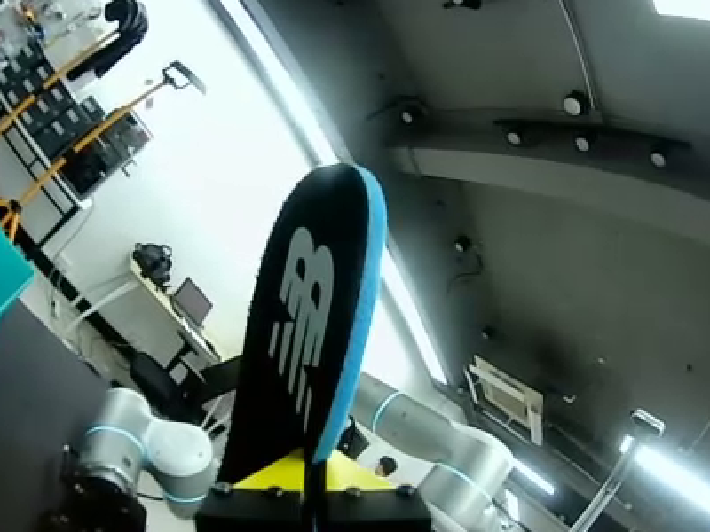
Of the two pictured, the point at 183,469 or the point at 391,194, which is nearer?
the point at 183,469

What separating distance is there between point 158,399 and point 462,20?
3450 mm

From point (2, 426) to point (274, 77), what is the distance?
321.8 centimetres

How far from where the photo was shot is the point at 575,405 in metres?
4.032

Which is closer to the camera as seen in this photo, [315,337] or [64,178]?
[315,337]

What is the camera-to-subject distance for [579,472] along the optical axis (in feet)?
13.286

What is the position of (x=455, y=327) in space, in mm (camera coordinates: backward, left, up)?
(-4801, -1339, -777)

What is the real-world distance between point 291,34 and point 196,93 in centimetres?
100.7

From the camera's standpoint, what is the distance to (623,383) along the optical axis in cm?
310.3

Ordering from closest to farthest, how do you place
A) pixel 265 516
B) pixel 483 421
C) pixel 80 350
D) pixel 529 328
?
pixel 265 516, pixel 80 350, pixel 529 328, pixel 483 421

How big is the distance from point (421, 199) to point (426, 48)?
65.20 inches

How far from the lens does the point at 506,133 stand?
8.231 feet

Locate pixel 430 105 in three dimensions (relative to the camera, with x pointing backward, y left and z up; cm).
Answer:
(-337.3, -75.7, 157.4)

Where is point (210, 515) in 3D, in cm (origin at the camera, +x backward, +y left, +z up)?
(-6.3, 3.0, -5.3)

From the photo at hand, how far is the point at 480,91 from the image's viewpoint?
2.767 meters

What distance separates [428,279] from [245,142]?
99.50 inches

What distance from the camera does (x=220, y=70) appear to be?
9.372 ft

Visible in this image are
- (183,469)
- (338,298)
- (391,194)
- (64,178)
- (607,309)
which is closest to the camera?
(338,298)

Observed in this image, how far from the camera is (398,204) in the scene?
388.3cm

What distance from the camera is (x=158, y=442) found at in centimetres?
44.9

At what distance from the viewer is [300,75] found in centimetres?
289.9

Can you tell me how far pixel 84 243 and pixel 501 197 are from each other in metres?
3.857
